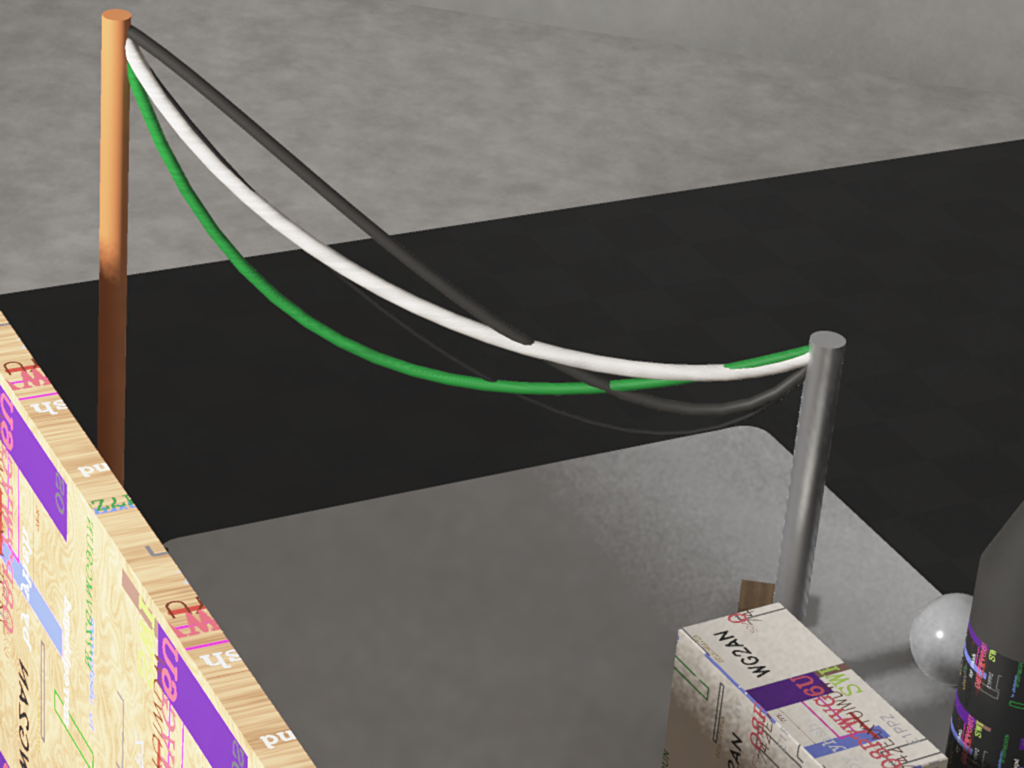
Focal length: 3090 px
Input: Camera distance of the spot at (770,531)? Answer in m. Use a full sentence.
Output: The spot at (770,531) is at a depth of 2.04m.
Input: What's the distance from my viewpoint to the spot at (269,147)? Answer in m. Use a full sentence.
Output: The camera is separated from the spot at (269,147) by 1.75m.
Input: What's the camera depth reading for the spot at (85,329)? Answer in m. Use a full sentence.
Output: The picture puts the spot at (85,329) at a depth of 2.21m.
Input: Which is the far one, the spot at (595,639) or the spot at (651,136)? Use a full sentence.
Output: Between the spot at (651,136) and the spot at (595,639), the one that lies farther from the camera is the spot at (651,136).
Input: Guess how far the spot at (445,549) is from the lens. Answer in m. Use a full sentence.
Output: The depth of the spot at (445,549) is 1.99m.
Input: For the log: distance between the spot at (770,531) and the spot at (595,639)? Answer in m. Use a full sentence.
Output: The spot at (770,531) and the spot at (595,639) are 0.18m apart.
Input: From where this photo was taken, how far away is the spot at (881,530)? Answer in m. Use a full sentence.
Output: From where the picture was taken, the spot at (881,530) is about 2.06m away.
